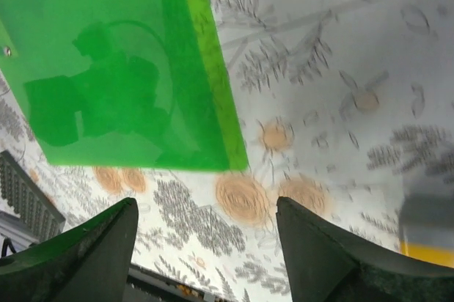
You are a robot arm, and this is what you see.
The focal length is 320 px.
What's the sideways correction so the jaws line up with the dark grey studded baseplate at (37, 212) in inches? Return JSON. Use signs: + is right.
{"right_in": -9.4}

Tell me how much farther the gripper must advance to line up with the dark grey studded baseplate at (37, 212). (Unit: inches) Return JSON.
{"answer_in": 5.9}

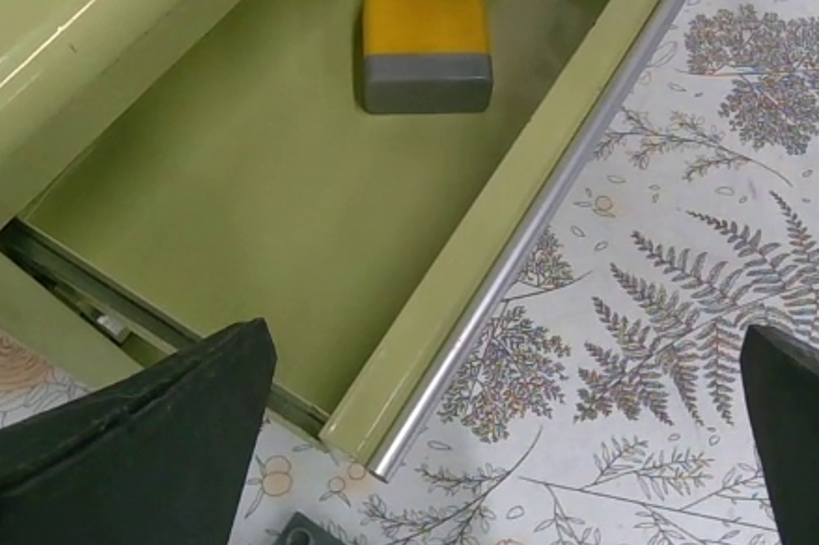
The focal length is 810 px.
What's the sideways correction so the jaws line up with the drawer at (316, 215) in inches? Return JSON. Use signs: + is right.
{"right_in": -2.5}

Tell me how much farther the gripper must advance to line up with the drawer at (316, 215). (Unit: inches) Return JSON.
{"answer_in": 3.7}

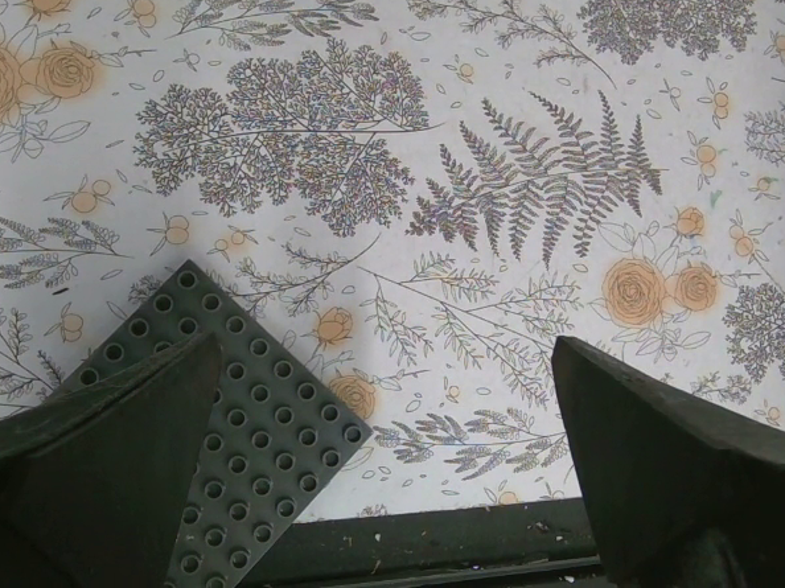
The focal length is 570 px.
What's the sideways correction so the jaws line up with the dark grey studded plate at (286, 435) in inches? Return JSON. Positive means right.
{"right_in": -2.0}

Tell me how much farther the gripper must advance to line up with the dark grey studded plate at (286, 435). (Unit: inches) Return JSON.
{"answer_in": 1.6}

